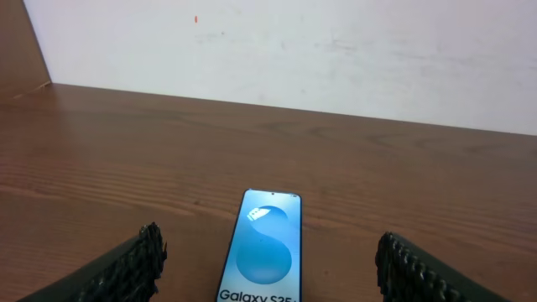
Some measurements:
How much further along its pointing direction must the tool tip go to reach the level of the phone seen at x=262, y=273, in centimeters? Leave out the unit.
10.9
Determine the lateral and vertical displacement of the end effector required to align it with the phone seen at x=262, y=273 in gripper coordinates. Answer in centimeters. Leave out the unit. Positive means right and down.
[-0.7, 14.4]
